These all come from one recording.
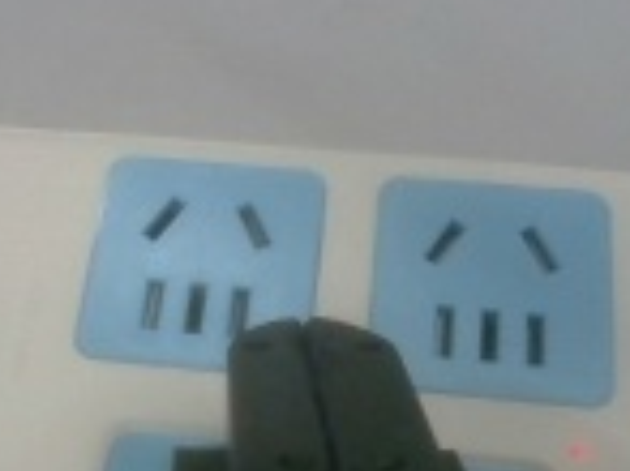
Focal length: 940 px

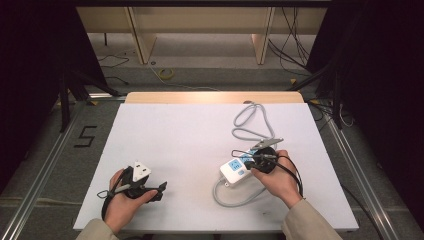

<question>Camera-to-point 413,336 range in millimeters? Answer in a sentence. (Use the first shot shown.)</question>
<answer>The camera is separated from point 413,336 by 134 mm.</answer>
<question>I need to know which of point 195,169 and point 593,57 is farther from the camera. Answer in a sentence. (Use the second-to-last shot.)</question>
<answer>Out of point 195,169 and point 593,57, the one further from the camera is point 593,57.</answer>
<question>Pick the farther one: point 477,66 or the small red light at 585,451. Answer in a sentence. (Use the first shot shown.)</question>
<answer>Of point 477,66 and the small red light at 585,451, the more remote from the camera is point 477,66.</answer>
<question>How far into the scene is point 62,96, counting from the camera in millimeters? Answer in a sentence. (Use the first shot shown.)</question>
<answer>Looking through the camera, point 62,96 is about 188 mm away.</answer>
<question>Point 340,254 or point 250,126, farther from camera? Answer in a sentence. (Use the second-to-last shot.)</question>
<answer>Looking at point 340,254 and point 250,126, the one further back is point 250,126.</answer>
